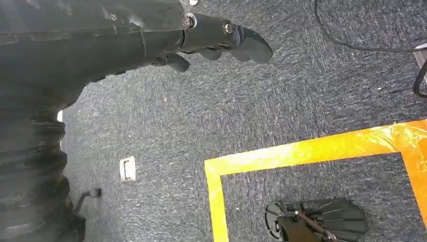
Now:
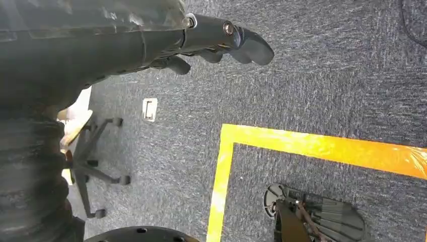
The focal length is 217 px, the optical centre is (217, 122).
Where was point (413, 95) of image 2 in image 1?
[355, 85]
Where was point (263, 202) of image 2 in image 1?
[266, 226]
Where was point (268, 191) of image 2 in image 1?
[267, 212]
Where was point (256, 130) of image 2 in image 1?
[237, 156]
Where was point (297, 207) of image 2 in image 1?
[299, 217]
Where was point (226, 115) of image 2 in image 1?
[205, 151]
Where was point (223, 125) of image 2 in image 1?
[205, 161]
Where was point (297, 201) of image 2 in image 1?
[296, 212]
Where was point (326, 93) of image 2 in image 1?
[287, 104]
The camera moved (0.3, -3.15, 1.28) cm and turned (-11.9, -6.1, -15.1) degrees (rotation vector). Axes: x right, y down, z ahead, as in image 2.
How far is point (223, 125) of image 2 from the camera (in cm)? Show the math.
Same point in image 1: (205, 161)
Lens distortion: small
With the camera's turn undone = (205, 161) rotated by (11.9, 6.1, 15.1) degrees = (224, 115)
Disparity in y = 115 − 125 = -10 px
Pixels from centre = 115 − 122 = -7 px
Depth = (focal length × move down − pixels from centre × move ahead) ÷ disparity = (217 × (-3.15) − (-7) × 1.28) ÷ (-10) = (-683.55 − (-8.96)) ÷ (-10) = -674.59 ÷ (-10) = 67.5 cm
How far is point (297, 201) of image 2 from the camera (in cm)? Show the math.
Same point in image 1: (296, 212)
Lens distortion: small
With the camera's turn undone = (296, 212) rotated by (11.9, 6.1, 15.1) degrees = (296, 185)
Disparity in y = 185 − 201 = -16 px
Pixels from centre = 185 − 122 = 63 px
Depth = (focal length × move down − pixels from centre × move ahead) ÷ disparity = (217 × (-3.15) − 63 × 1.28) ÷ (-16) = (-683.55 − 80.64) ÷ (-16) = -764.19 ÷ (-16) = 47.8 cm
